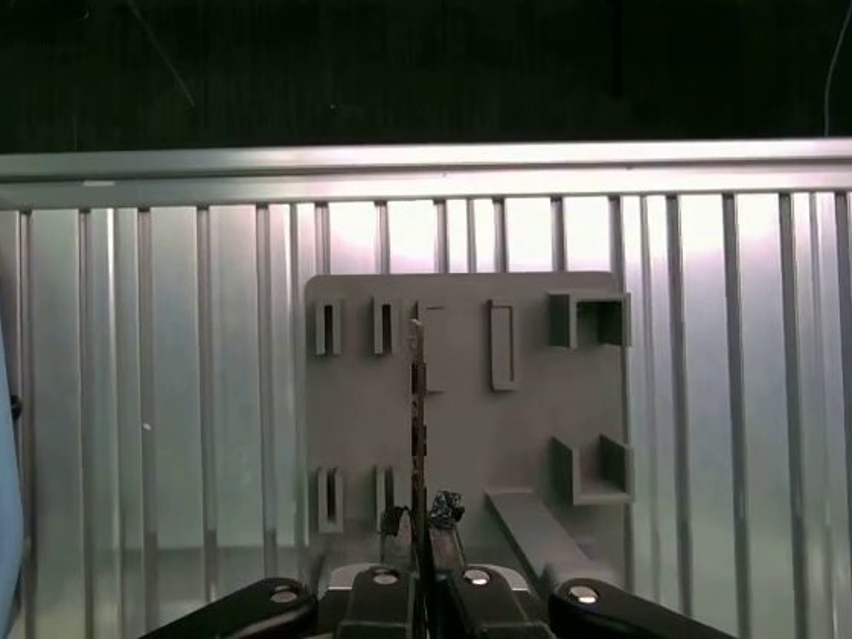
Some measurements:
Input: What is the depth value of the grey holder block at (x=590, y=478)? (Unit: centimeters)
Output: Roughly 38.9 cm.
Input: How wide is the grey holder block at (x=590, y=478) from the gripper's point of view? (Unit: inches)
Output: roughly 1.9 in
